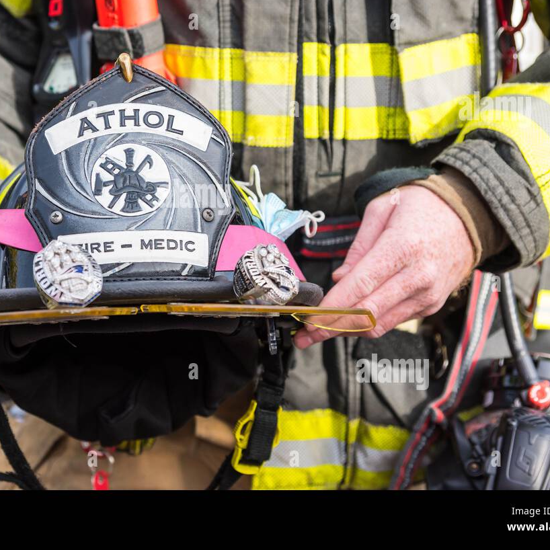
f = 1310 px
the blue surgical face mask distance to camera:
100.6 cm.
